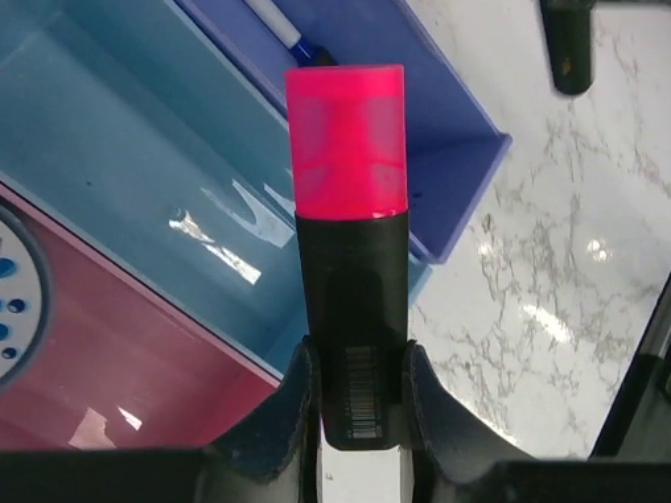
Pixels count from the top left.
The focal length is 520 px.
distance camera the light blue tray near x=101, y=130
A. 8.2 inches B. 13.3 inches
A
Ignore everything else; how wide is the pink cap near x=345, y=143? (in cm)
2.5 centimetres
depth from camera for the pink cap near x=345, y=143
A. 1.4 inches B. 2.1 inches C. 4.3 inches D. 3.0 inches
C
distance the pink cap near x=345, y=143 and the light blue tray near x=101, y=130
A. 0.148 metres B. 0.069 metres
A
